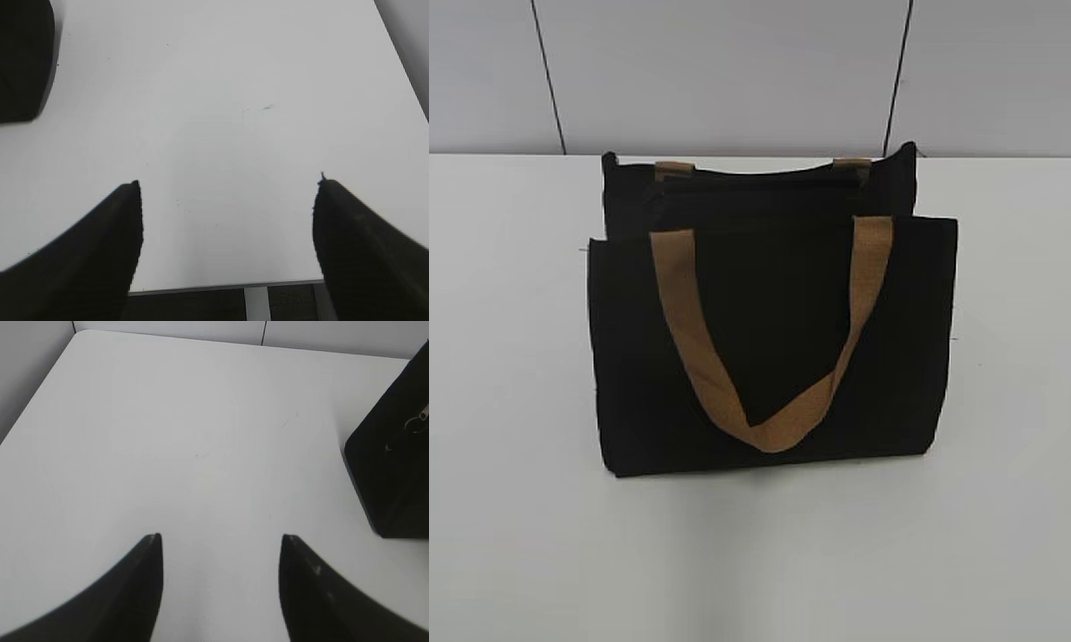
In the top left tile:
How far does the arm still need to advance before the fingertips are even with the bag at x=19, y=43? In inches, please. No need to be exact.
10
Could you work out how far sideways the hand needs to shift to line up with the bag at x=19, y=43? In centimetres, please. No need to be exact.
left by 19
